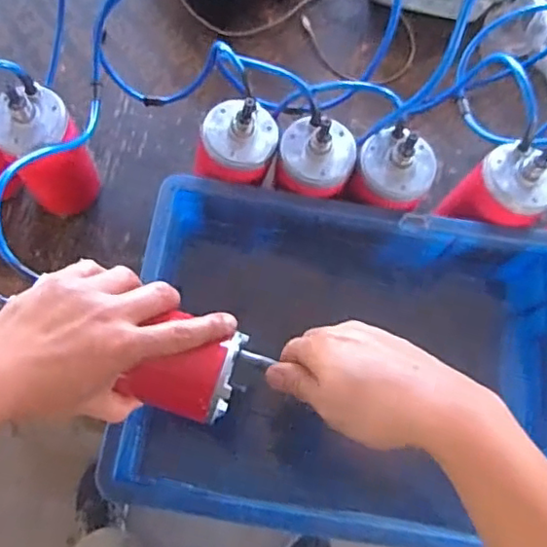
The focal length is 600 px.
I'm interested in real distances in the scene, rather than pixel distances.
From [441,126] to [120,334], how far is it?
52.2cm

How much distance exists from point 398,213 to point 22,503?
109.8cm

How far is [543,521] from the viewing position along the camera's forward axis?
1.071 ft

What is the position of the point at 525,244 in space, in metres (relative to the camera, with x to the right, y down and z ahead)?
(0.246, -0.029, 0.594)

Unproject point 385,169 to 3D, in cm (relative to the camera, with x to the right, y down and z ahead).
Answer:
(10.5, -9.8, 55.7)

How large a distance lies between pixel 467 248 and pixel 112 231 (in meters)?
0.399

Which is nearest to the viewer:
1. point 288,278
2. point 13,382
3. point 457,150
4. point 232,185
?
point 13,382

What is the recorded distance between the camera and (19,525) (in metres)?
1.269

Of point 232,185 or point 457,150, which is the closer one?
point 232,185

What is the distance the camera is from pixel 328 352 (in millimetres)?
410

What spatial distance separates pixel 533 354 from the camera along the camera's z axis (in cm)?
59.6

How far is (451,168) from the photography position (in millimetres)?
753

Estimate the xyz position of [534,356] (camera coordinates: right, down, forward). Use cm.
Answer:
(25.3, 8.0, 59.5)

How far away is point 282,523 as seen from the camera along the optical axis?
48.9cm

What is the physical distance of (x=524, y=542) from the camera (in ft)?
1.099

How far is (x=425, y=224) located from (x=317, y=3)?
40.6 cm

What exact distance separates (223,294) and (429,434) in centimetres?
31.7

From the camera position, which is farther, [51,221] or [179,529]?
[179,529]

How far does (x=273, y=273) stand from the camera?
644 mm

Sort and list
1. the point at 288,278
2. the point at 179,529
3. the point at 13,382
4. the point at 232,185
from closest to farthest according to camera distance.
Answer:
the point at 13,382 → the point at 232,185 → the point at 288,278 → the point at 179,529

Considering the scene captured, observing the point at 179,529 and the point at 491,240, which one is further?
the point at 179,529

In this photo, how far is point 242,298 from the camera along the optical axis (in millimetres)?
639

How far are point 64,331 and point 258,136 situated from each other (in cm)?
26.6
